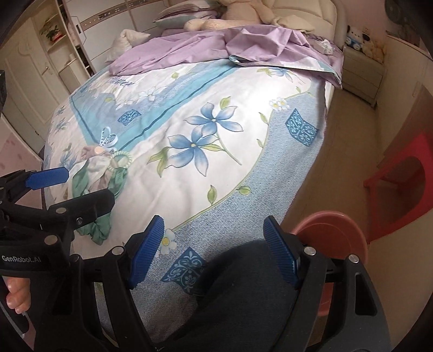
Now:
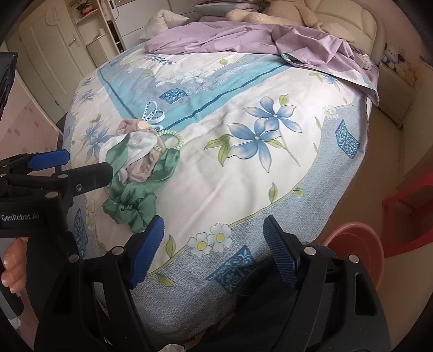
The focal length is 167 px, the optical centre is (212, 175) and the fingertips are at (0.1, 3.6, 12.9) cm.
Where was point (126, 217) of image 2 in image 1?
[86, 229]
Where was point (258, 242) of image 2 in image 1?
[205, 243]
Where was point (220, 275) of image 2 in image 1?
[178, 277]
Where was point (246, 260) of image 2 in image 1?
[195, 261]
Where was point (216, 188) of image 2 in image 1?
[156, 197]
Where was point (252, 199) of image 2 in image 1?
[190, 203]
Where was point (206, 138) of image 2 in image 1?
[150, 153]
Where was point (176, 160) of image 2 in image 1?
[123, 177]
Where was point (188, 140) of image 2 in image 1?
[135, 157]
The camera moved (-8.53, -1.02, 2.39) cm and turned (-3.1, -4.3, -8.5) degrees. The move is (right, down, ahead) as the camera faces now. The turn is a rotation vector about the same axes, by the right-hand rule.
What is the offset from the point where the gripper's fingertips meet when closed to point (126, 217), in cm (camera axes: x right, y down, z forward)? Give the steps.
Match in image 1: (86, 229)
Lens distortion: too large to triangulate
Depth ≈ 20.2 cm
Right of the camera ≈ -11.9 cm
Down from the camera ≈ 5.8 cm
Offset = (right, down, depth) − fingertips = (-11.9, 5.8, 20.2) − (0.1, 3.6, 12.9) = (-12.0, 2.2, 7.3) cm
Would closing now pinch that exact spot? no
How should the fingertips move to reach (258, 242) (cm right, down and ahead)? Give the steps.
Match in image 1: (205, 243)
Lens distortion: too large to triangulate
Depth ≈ 25.7 cm
Right of the camera ≈ 7.7 cm
Down from the camera ≈ 11.4 cm
Offset = (right, down, depth) − fingertips = (7.7, 11.4, 25.7) − (0.1, 3.6, 12.9) = (7.6, 7.8, 12.8) cm
Would closing now pinch that exact spot? no
